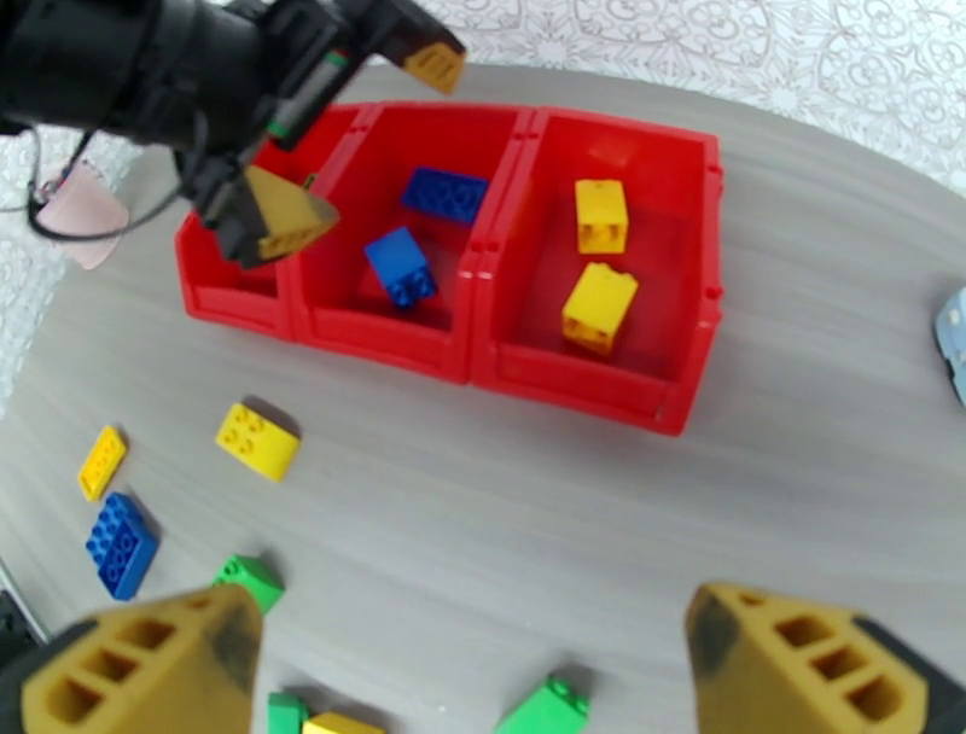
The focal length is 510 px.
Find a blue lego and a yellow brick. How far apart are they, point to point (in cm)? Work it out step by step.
Blue lego: at (444, 194), depth: about 35.0 cm
Yellow brick: at (595, 309), depth: about 27.8 cm
Difference in the image plane: about 12.8 cm
Depth difference = 35.0 - 27.8 = 7.2 cm
Straight-line distance = sqrt(difference in the image plane^2 + depth difference^2) = sqrt(12.8^2 + 7.2^2) = 14.7 cm
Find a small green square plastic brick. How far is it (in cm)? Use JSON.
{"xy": [243, 569], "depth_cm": 26.1}
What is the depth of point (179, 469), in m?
0.329
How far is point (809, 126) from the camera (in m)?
0.357
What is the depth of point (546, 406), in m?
0.299
